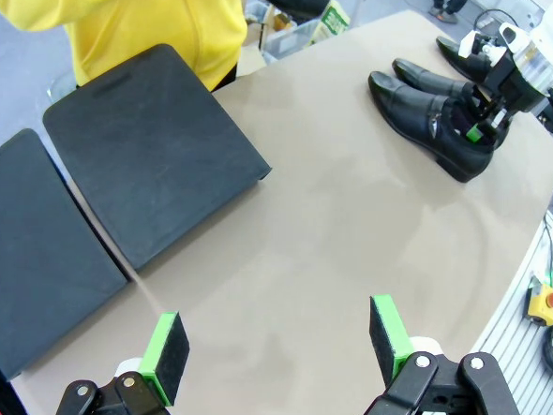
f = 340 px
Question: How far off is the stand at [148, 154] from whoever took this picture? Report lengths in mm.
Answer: 402 mm

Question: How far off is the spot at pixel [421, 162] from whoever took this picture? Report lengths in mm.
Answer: 567 mm

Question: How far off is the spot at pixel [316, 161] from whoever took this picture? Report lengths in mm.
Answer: 534 mm

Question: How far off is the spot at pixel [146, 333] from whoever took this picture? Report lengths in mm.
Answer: 393 mm

